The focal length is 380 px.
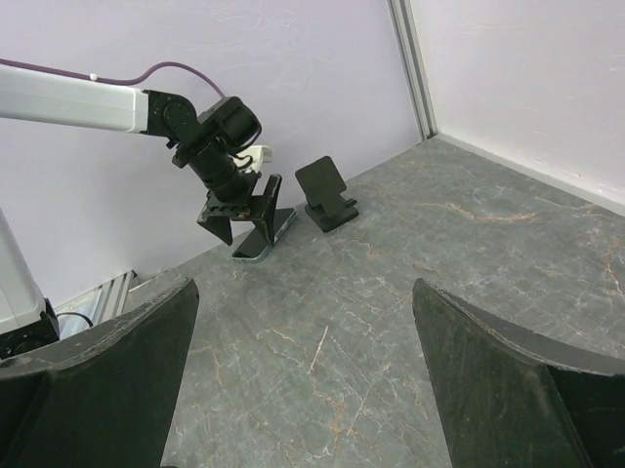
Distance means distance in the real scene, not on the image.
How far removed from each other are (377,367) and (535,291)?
188 mm

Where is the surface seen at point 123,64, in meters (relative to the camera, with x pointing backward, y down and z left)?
(-0.658, -0.297, 0.326)

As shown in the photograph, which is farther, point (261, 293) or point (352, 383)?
point (261, 293)

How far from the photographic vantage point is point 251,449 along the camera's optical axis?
0.39 meters

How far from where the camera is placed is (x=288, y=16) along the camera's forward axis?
27.24 inches

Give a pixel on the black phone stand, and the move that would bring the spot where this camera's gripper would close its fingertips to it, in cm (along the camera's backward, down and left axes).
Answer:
(327, 193), offset (-49.0, -9.0, -3.0)

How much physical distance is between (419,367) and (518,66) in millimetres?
444

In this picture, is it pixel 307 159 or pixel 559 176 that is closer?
pixel 559 176

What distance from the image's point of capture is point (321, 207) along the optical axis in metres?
0.66

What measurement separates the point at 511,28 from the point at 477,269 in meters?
0.34

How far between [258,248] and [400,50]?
1.601ft

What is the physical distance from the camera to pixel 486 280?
0.44 metres

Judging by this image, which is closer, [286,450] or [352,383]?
[286,450]

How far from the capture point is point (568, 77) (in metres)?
0.47

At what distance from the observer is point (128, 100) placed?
0.46m

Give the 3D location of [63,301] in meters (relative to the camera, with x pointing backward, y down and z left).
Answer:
(-0.817, 0.145, 0.533)

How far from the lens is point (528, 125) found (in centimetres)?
57.0

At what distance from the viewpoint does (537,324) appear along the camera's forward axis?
376mm
